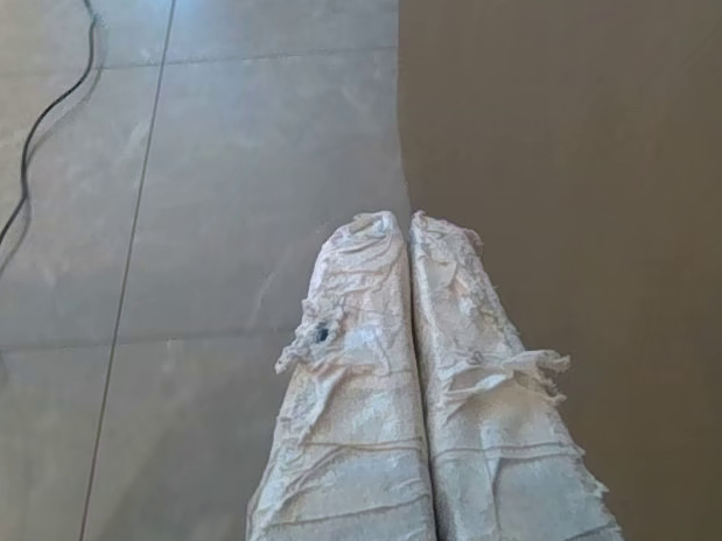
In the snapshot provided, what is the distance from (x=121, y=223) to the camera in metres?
1.076

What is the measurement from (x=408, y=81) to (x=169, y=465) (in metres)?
0.551

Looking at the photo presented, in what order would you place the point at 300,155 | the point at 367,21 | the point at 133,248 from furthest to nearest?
the point at 367,21
the point at 300,155
the point at 133,248

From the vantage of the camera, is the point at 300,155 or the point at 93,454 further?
the point at 300,155

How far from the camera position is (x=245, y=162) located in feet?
3.799

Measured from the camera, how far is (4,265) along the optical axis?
1.027m

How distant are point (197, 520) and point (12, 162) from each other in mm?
692

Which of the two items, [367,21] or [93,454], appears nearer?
[93,454]

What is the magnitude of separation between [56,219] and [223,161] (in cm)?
26.1

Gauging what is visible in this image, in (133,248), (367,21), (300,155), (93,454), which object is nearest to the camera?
(93,454)

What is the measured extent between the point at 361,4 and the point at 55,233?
2.448 feet

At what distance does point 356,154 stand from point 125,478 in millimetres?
592

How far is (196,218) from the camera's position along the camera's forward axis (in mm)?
1081

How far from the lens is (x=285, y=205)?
1.093m

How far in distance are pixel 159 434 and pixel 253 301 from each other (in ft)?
0.699

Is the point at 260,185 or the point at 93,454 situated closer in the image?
the point at 93,454

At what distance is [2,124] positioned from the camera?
1237mm

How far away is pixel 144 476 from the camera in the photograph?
0.816 meters

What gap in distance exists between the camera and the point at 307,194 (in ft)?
3.644

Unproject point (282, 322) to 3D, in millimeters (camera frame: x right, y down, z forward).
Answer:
(-102, 66, 957)

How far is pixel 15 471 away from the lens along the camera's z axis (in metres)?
0.821

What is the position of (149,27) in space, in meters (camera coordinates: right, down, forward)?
(-0.403, -0.460, 1.420)

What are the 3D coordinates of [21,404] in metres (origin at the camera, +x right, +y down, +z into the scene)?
(-0.406, 0.159, 0.879)
